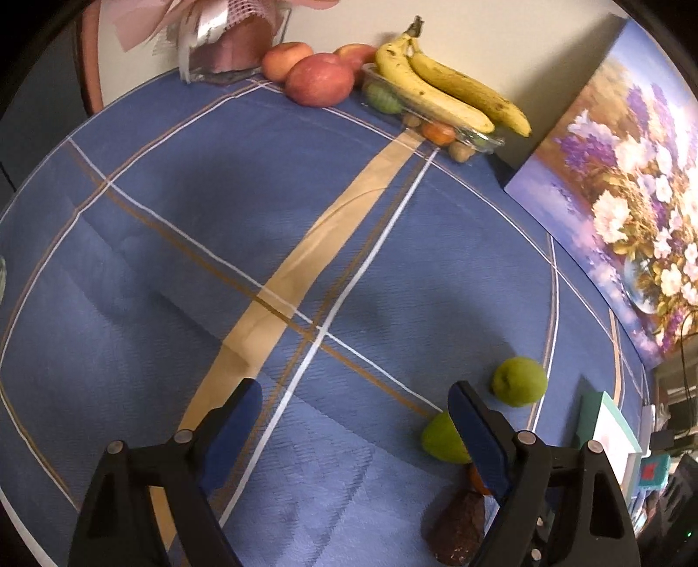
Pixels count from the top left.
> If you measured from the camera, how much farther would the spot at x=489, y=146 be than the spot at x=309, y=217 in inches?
2.5in
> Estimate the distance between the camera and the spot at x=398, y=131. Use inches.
10.3in
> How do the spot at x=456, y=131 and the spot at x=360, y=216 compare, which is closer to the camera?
the spot at x=360, y=216
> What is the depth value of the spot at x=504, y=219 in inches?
10.0in
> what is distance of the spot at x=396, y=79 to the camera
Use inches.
8.4in
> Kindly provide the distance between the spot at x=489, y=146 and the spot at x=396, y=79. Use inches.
5.2in
